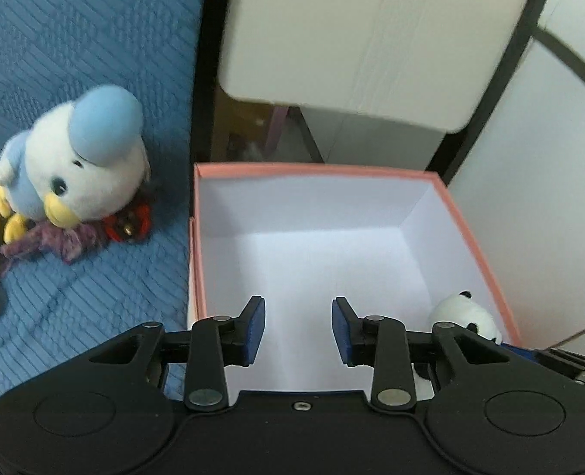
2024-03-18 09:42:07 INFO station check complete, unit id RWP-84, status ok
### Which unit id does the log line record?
The unit id is RWP-84.

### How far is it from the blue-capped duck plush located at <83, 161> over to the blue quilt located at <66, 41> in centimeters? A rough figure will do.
15 cm

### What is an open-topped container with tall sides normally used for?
It is normally used for storing or carrying things.

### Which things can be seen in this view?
Plush toys, a white bin, blue quilted fabric, black gripper fingers

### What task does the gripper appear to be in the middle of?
Moving plush toys into or out of a bin

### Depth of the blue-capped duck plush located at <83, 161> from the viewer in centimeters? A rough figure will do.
22 cm

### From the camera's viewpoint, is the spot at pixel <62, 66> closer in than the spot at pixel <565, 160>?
Yes

